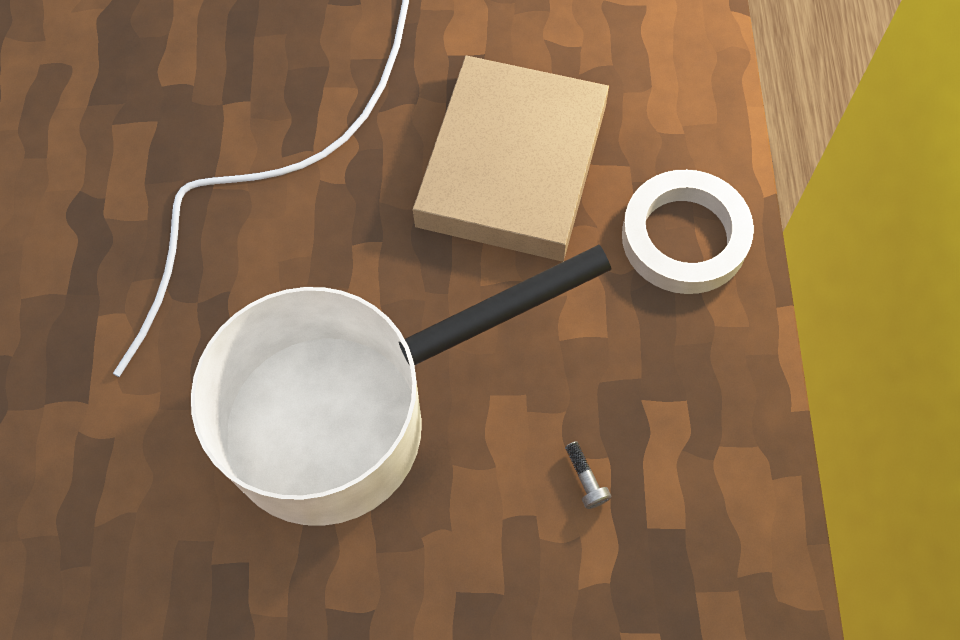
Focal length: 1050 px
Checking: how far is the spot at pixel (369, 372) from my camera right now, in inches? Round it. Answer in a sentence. The distance between the lens and the spot at pixel (369, 372) is 35 inches.
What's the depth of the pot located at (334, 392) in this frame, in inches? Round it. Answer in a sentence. The pot located at (334, 392) is at a depth of 35 inches.
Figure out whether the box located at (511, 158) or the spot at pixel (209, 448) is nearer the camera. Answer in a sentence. When the spot at pixel (209, 448) and the box located at (511, 158) are compared by distance to the camera, the closer is the spot at pixel (209, 448).
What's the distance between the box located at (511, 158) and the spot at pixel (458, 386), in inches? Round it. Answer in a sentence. In the real scene, the box located at (511, 158) and the spot at pixel (458, 386) are separated by 8 inches, point to point.
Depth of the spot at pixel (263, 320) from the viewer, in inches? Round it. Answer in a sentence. The depth of the spot at pixel (263, 320) is 33 inches.
